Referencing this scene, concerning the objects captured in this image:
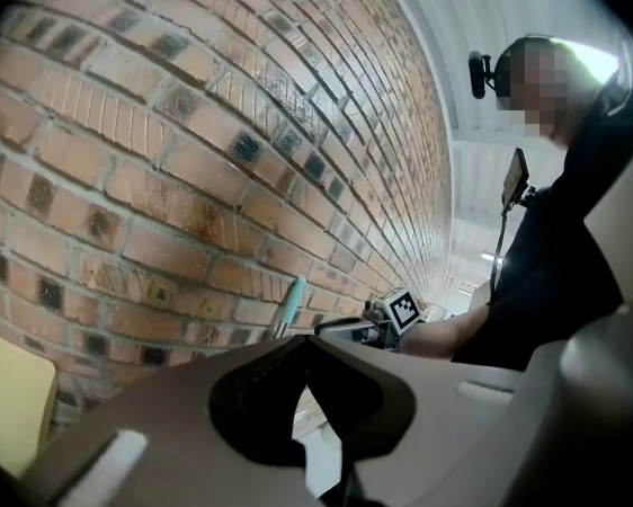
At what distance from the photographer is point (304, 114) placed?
10.03 inches

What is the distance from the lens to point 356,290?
22.20 inches

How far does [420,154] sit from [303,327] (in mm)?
893

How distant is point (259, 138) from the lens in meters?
0.22

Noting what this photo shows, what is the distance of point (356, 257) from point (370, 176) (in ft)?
0.77

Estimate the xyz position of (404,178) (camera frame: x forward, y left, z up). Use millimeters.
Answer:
(606, -353, 295)

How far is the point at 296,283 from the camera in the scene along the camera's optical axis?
356mm

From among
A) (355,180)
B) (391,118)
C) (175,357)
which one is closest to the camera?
(175,357)

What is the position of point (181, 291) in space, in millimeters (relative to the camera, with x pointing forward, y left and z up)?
(205, 197, -57)

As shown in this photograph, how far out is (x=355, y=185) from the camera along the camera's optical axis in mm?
402

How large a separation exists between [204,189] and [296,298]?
10.21 inches

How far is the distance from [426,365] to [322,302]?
0.40m

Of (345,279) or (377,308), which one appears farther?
(345,279)

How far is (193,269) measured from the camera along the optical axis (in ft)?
0.69

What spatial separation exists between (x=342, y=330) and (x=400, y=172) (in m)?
0.58

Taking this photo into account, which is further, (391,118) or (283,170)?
(391,118)

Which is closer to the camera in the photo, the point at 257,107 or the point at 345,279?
the point at 257,107

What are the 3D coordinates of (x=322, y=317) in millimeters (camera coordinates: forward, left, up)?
(472, -19, -183)

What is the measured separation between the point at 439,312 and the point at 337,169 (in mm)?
2347

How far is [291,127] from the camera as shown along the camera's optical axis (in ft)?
0.81

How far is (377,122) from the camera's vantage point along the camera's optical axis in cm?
40.0

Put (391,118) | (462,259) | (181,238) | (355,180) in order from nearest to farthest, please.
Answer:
(181,238), (355,180), (391,118), (462,259)

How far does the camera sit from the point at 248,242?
0.26 metres
